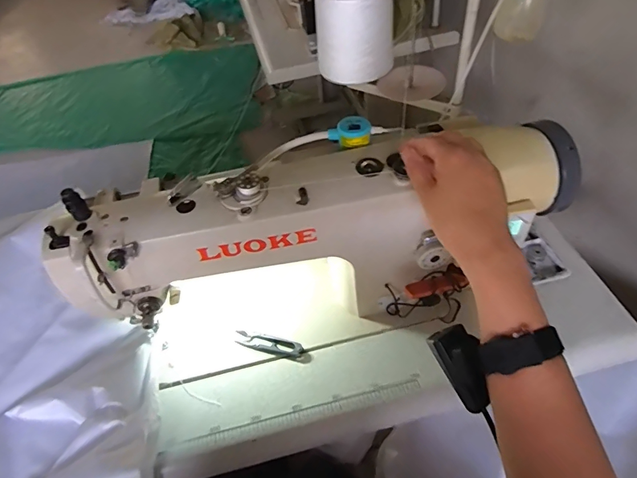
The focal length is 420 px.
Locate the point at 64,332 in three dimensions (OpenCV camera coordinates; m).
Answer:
(-0.349, 0.129, 0.583)

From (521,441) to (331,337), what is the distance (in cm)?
30.5

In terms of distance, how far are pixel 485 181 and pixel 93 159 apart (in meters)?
2.45

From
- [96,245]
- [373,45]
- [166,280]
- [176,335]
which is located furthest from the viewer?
[373,45]

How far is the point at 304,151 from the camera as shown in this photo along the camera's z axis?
1.737 feet

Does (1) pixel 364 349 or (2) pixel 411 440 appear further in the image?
(2) pixel 411 440

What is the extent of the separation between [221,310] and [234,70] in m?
2.44

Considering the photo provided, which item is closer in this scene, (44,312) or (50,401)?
(50,401)

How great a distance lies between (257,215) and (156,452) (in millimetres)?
310

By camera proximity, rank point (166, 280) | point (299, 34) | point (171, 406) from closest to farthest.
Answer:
point (166, 280) → point (171, 406) → point (299, 34)

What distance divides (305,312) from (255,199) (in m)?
0.24

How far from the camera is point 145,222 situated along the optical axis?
44.2 centimetres

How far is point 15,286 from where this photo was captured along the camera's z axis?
0.64 meters

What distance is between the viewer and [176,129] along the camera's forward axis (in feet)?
7.61

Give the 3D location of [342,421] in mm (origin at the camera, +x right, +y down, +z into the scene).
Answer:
(29, 224, 521)

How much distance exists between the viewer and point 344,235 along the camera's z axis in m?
0.47

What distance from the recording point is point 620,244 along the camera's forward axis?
832 millimetres

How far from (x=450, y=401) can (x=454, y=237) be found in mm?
285

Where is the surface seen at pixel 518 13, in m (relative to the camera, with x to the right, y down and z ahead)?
(0.296, -0.334, 0.629)

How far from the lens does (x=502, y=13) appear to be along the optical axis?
2.094 ft

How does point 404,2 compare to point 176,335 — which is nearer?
point 176,335

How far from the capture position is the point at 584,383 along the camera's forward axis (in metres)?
0.68

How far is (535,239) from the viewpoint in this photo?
66.6 cm
